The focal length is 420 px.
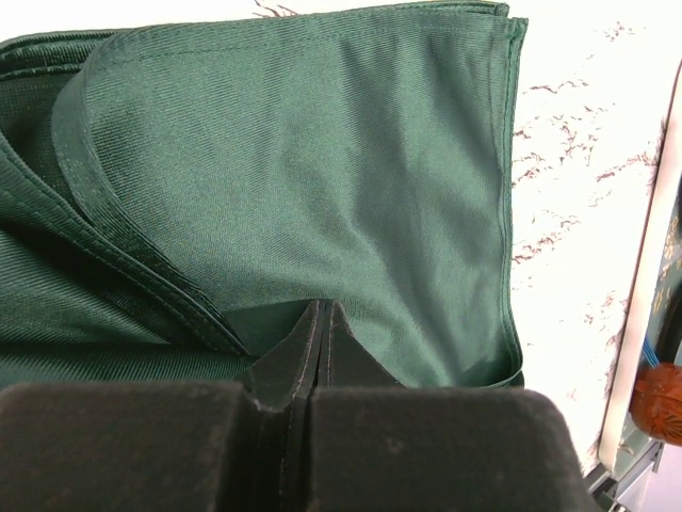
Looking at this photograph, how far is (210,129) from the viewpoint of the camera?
0.372ft

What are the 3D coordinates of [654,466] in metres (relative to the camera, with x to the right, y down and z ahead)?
(0.485, 0.320, 0.644)

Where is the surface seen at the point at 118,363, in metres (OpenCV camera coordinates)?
(-0.058, 0.026, 0.107)

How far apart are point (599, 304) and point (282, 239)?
32.0cm

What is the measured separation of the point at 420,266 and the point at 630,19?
9.46 inches

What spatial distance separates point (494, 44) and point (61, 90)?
162mm

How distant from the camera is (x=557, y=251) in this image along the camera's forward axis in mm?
274

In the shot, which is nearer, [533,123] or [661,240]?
[533,123]

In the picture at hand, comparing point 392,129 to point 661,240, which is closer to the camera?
point 392,129

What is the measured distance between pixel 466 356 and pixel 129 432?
0.681 ft

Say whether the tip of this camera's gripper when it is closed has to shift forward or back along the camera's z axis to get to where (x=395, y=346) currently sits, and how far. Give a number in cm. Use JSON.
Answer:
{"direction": "forward", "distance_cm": 3.2}

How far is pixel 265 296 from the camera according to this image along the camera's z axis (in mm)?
134

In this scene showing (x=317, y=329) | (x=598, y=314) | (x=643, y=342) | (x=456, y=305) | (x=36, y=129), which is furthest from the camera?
(x=643, y=342)

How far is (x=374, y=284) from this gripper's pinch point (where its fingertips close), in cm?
2.6

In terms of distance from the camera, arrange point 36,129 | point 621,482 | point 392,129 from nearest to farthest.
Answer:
point 36,129 < point 392,129 < point 621,482

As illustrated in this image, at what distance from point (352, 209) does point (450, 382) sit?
114 millimetres

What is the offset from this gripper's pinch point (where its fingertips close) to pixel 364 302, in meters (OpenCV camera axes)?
(0.015, -0.003, 0.014)

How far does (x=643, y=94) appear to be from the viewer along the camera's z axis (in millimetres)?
313

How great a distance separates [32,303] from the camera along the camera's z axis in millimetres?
94

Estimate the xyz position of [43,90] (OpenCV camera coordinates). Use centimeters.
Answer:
(-6.7, -3.8, 9.2)

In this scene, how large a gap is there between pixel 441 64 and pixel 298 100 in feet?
0.22

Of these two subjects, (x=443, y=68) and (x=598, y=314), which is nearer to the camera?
(x=443, y=68)

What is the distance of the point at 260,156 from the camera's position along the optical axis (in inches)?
4.88

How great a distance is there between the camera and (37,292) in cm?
9.4

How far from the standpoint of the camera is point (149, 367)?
0.11 m

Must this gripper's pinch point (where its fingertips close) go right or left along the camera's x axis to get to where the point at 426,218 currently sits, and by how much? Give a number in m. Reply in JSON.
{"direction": "right", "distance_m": 0.042}

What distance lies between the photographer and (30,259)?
3.69 inches
